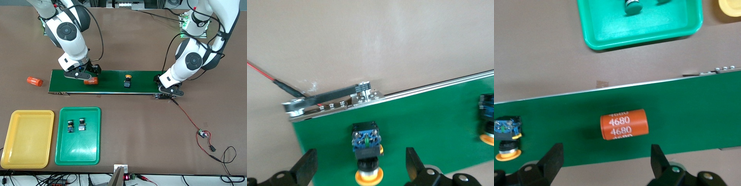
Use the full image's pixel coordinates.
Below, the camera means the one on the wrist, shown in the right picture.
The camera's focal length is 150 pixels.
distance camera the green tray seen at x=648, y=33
33.4 centimetres

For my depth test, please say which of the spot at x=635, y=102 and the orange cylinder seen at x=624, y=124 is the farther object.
the spot at x=635, y=102

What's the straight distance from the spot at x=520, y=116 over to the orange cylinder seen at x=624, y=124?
21.3 centimetres

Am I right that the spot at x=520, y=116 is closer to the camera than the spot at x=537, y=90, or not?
yep

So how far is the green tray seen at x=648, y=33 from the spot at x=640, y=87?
13.6 centimetres

